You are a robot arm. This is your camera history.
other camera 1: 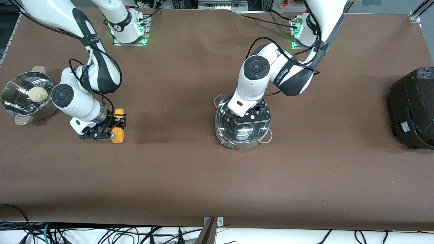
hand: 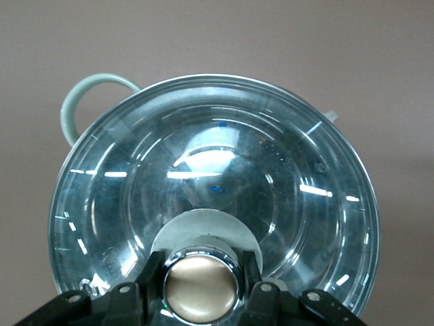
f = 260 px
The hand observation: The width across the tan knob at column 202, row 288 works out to 3.7 cm.
